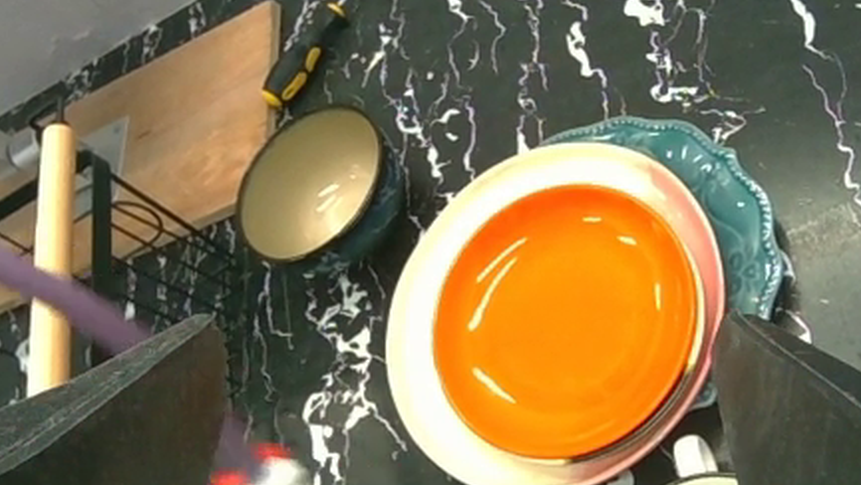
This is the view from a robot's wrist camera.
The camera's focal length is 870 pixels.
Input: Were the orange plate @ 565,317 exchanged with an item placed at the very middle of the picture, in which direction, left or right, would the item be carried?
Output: Right.
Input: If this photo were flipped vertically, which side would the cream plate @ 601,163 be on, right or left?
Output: Right.
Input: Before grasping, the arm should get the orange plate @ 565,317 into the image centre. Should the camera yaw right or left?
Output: Right.
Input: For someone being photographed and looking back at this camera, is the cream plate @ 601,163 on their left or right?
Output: Left.
